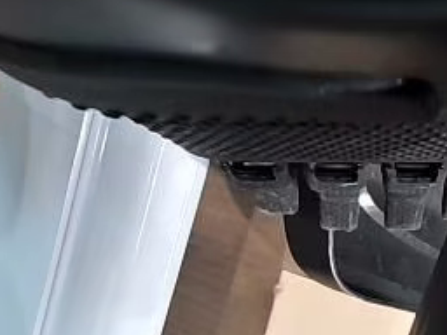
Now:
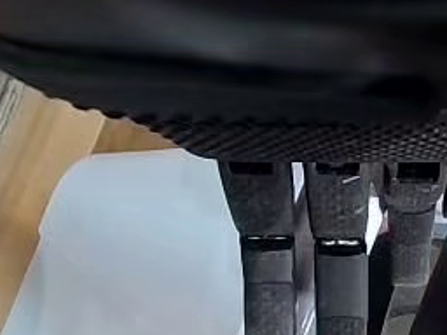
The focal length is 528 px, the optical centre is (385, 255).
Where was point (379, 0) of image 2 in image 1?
on the gripper
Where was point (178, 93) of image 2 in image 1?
on the gripper
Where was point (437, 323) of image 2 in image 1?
on the gripper
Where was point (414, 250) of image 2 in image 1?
out of view
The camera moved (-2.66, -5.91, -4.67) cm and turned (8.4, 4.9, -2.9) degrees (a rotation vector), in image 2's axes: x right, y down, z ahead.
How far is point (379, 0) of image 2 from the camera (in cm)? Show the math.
Match in image 1: it moves with the camera, so can't triangulate
Depth by eye ≈ 4.8 cm
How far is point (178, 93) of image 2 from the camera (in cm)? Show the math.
Match in image 1: it moves with the camera, so can't triangulate
Depth by eye ≈ 6.1 cm
